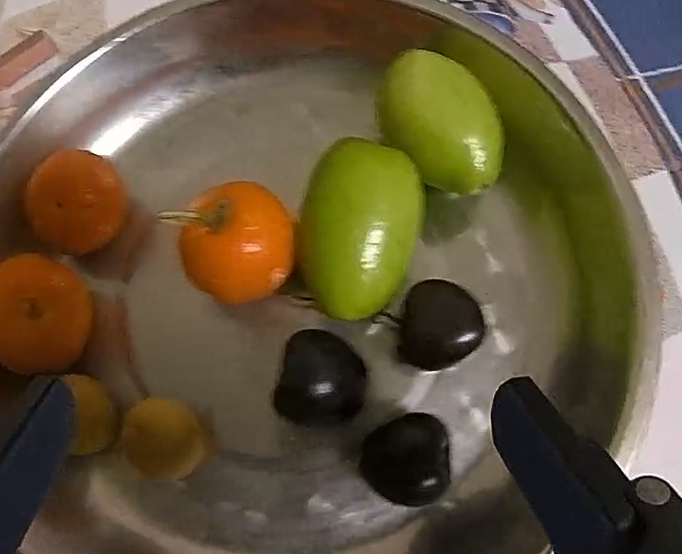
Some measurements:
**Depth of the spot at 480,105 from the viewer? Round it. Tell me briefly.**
Relative to the camera, the spot at 480,105 sits at a depth of 16 centimeters.

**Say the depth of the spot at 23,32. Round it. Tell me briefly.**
In camera coordinates, the spot at 23,32 has a depth of 22 centimeters.

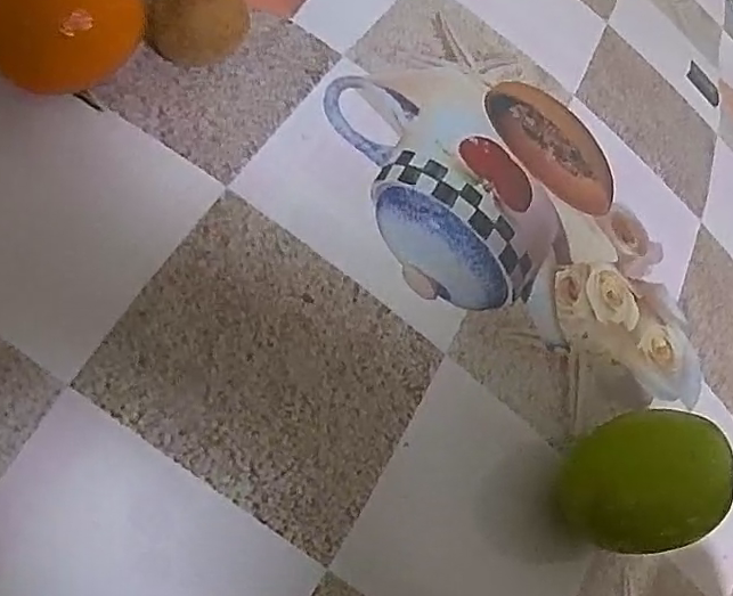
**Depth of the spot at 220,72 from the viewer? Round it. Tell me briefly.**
Relative to the camera, the spot at 220,72 sits at a depth of 18 centimeters.

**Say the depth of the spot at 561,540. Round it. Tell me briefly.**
In camera coordinates, the spot at 561,540 has a depth of 17 centimeters.

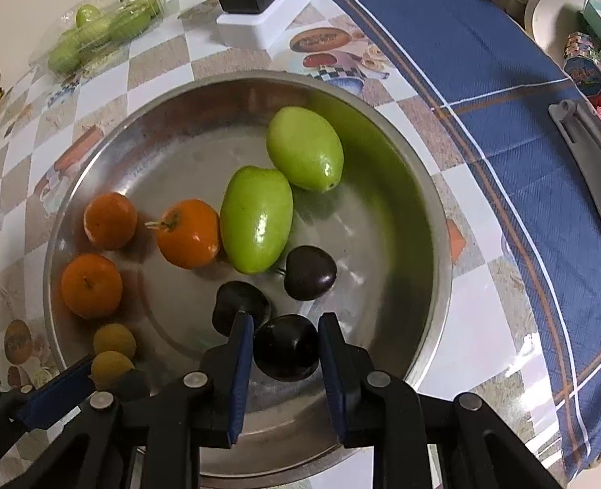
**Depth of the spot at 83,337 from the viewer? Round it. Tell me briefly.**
Relative to the camera, the spot at 83,337 sits at a depth of 15 centimeters.

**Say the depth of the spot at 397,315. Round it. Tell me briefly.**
In camera coordinates, the spot at 397,315 has a depth of 15 centimeters.

